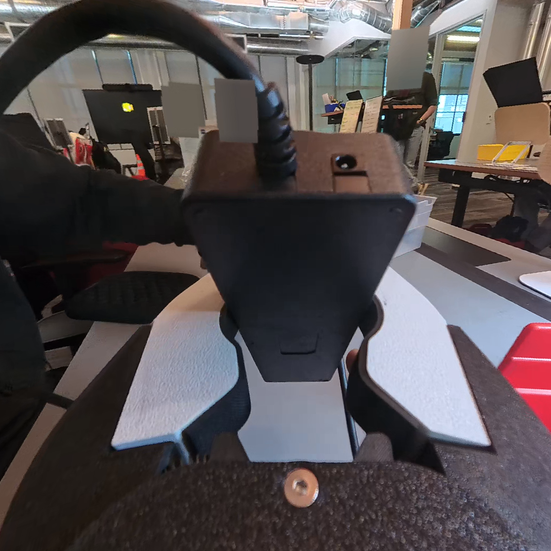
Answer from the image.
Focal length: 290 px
Report the depth value at point (x=225, y=371). Roughly is fine. Say it as you would aloud. Eight centimetres
Checking: how far is point (x=476, y=95) from my camera right now? Roughly is fine. Say it as you would aloud. Four hundred fourteen centimetres
Point (x=214, y=405) is how far from the camera? Roughly is fine. Say it as you would aloud. Seven centimetres
Is point (x=395, y=114) further away from the camera than point (x=275, y=14)? Answer yes or no. No
Checking: how far is point (x=520, y=10) from my camera right now? Roughly is fine. Say it as you would aloud. Three hundred seventy-nine centimetres
Say the depth of point (x=60, y=122). Roughly is fine. Say it as you would aloud. Three hundred ninety-one centimetres
